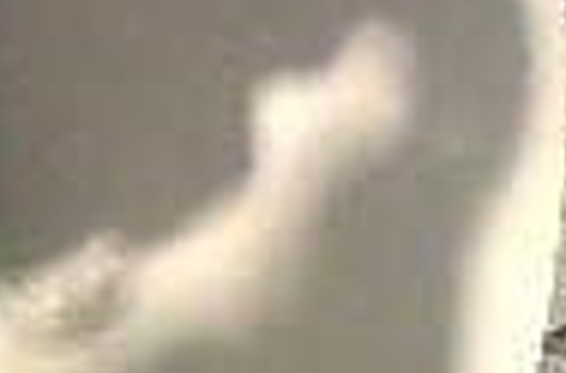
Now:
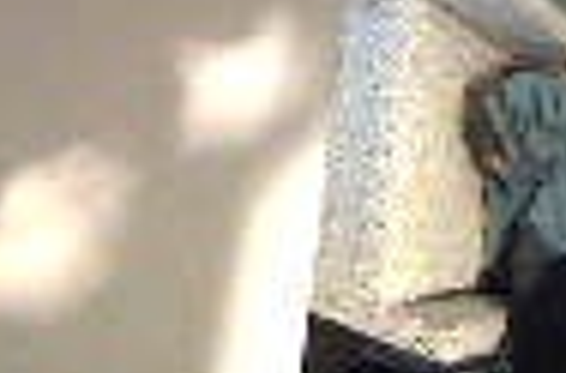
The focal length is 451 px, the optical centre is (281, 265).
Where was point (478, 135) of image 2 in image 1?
out of view
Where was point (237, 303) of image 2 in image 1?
out of view
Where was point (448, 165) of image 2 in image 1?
out of view
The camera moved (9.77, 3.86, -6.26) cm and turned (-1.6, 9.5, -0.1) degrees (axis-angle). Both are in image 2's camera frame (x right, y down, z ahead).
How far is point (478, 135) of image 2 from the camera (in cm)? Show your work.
Same point in image 1: out of view, so can't triangulate
Depth by eye ~ 91.3 cm
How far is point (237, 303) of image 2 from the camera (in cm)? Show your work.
Same point in image 1: out of view, so can't triangulate
Depth by eye ~ 32.3 cm
